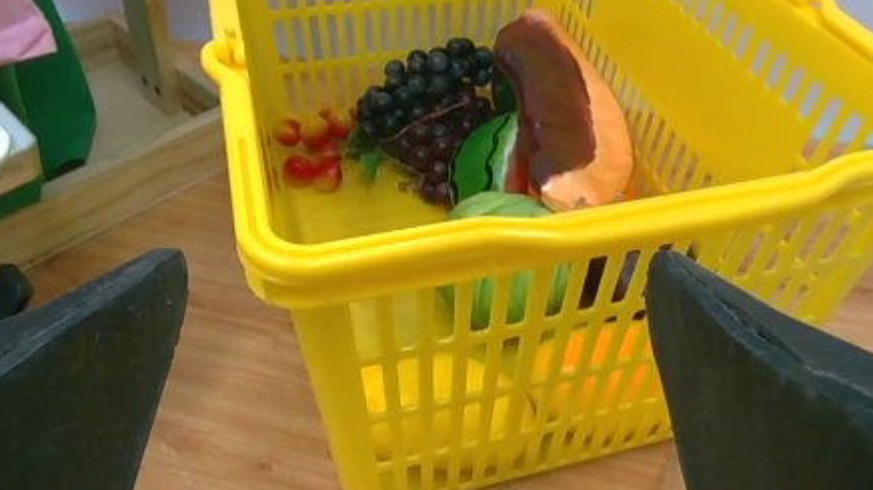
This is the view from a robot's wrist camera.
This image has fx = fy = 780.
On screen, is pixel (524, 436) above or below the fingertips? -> Below.
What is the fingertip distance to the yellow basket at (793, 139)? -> Roughly 0.350 meters.
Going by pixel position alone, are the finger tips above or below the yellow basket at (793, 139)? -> Below.
